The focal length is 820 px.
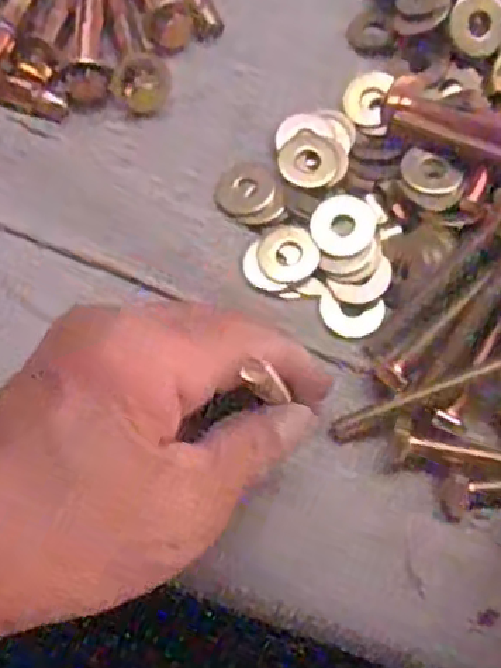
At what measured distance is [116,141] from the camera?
0.964ft

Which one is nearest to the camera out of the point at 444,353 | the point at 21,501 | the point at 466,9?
the point at 21,501

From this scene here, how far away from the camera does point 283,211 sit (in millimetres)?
283

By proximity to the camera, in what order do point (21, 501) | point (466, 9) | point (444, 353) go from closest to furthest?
point (21, 501)
point (444, 353)
point (466, 9)

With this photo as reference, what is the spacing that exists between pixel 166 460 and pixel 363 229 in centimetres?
11.4

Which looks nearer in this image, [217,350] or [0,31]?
[217,350]

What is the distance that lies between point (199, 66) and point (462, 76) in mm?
95

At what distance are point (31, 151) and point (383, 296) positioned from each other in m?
0.13

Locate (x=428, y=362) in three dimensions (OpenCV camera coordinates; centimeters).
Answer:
(5.5, 0.9, 25.4)

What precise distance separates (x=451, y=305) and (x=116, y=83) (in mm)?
144

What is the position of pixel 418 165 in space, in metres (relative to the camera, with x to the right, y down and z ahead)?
(0.056, -0.056, 0.278)

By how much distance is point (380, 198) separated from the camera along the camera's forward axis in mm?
282

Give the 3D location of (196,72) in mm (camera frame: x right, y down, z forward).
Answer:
(-20, -95, 307)

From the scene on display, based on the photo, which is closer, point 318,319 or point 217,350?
point 217,350

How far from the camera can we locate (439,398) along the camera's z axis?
9.74 inches

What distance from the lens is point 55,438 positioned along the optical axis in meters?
0.19

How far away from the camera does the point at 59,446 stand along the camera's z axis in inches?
7.51

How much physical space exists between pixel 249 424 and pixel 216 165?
11.4 cm

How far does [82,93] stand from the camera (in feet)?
0.98

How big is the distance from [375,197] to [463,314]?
5.5 centimetres

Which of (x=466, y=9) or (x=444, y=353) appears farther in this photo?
(x=466, y=9)

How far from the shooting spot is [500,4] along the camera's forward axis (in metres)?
0.29

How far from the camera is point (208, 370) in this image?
20.1 cm
